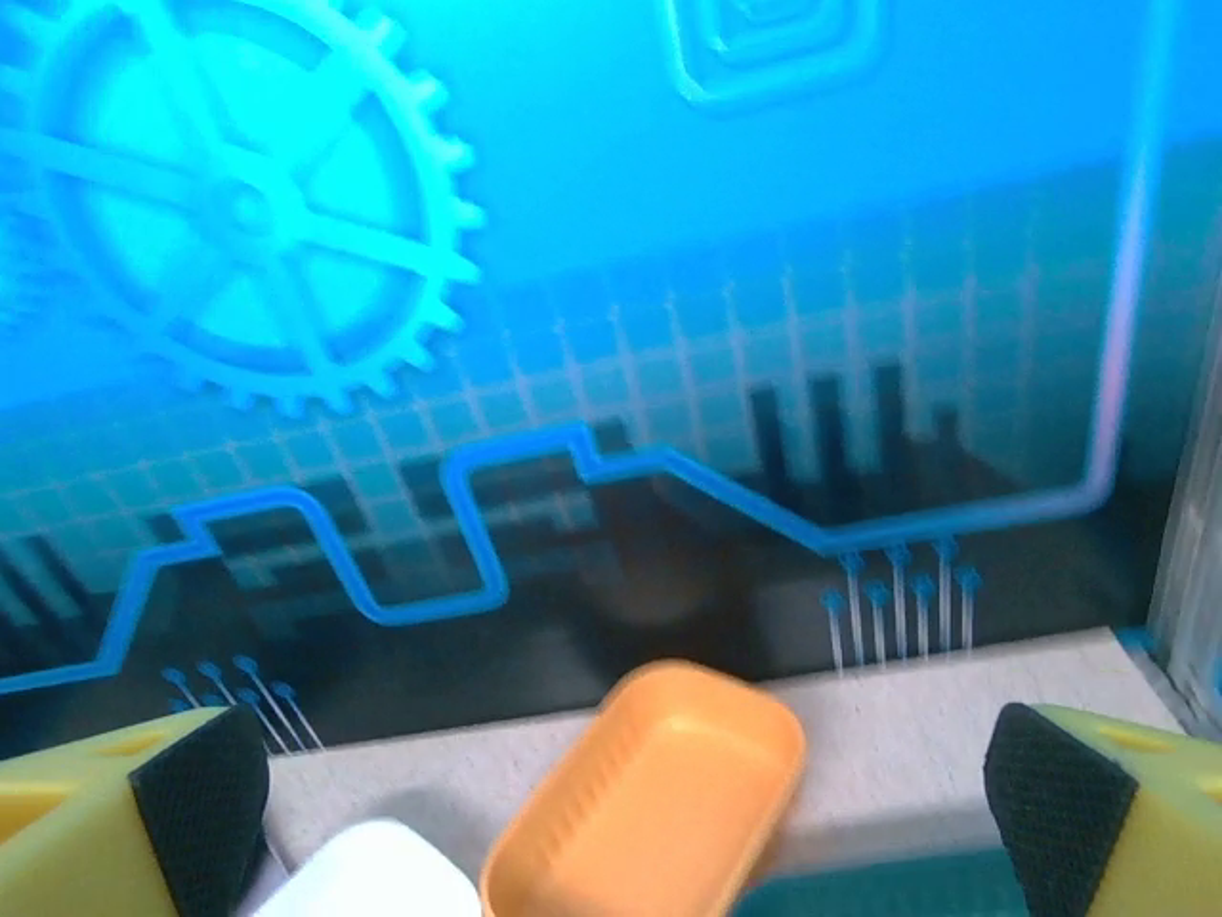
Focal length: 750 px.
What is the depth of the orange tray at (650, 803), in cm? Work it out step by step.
Real size ≈ 16.0 cm
Edge pixels: (557, 761), (746, 878)
Size in pixels = sqrt((746 - 557)^2 + (878 - 761)^2) = 222 px
Depth = focal length * real size / size in pixels = 750 * 16.0 / 222 = 54.1 cm
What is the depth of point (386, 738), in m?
0.715
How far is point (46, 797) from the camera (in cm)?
6.9
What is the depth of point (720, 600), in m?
0.618
